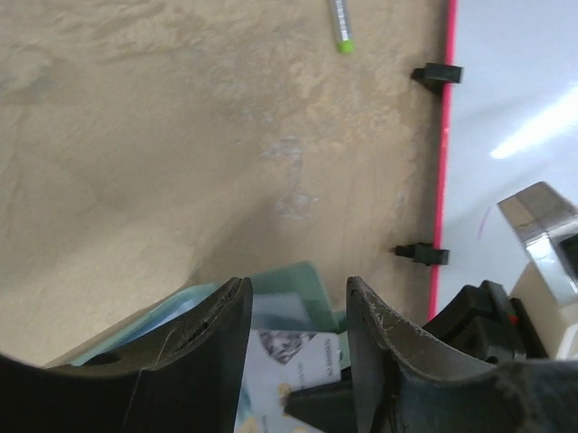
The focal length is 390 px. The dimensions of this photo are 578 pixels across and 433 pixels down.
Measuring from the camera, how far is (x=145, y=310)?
8.49 inches

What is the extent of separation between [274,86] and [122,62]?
0.294ft

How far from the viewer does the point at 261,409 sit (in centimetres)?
22.1

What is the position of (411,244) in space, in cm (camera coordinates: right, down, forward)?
(10.6, 2.5, 32.9)

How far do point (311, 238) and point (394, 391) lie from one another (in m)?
0.218

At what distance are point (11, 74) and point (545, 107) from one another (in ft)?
1.190

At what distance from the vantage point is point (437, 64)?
30.6 cm

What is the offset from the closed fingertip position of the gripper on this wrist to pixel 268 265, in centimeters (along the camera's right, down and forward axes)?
(-1.7, 0.6, 11.1)

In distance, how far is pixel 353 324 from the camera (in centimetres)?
11.8

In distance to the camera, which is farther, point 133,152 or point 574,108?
point 574,108

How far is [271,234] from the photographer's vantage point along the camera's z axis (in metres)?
0.258

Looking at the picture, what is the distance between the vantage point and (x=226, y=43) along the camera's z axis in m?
0.228

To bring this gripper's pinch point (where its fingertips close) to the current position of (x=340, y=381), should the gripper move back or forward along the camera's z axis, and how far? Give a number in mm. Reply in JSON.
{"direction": "forward", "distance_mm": 56}

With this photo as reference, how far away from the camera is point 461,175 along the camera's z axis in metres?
0.318

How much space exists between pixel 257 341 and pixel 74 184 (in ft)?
0.390

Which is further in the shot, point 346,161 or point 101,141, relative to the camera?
point 346,161

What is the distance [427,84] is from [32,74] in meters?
0.281

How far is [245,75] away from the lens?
0.237 m

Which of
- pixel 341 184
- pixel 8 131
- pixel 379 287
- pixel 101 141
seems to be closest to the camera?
pixel 8 131

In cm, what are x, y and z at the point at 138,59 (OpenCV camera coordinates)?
(-7.6, -7.9, 20.2)

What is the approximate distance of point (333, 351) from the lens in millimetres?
200

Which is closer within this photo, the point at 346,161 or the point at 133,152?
the point at 133,152

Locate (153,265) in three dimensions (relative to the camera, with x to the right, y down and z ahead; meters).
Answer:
(-0.073, 0.027, 0.216)

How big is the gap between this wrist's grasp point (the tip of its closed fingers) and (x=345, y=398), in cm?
8.9

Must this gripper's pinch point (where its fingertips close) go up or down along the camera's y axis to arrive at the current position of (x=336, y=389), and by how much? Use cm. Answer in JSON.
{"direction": "down", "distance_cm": 6.5}

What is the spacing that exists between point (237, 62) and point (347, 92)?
0.090 m

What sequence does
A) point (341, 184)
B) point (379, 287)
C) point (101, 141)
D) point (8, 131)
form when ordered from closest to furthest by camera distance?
point (8, 131) < point (101, 141) < point (341, 184) < point (379, 287)
